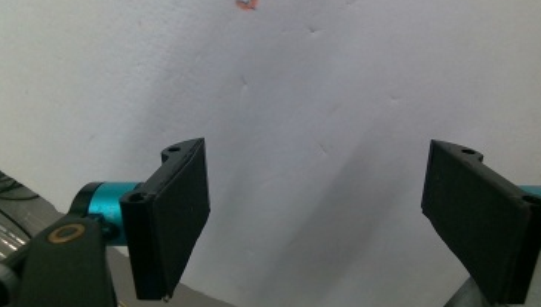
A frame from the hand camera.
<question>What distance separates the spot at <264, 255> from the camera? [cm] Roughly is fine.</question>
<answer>16 centimetres</answer>
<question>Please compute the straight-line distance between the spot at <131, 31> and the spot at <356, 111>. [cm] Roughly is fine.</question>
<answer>11 centimetres</answer>
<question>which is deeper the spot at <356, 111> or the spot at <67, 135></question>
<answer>the spot at <67, 135></answer>
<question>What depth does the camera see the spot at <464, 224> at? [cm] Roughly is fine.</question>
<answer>8 centimetres</answer>
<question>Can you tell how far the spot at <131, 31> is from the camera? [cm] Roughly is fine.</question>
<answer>15 centimetres</answer>
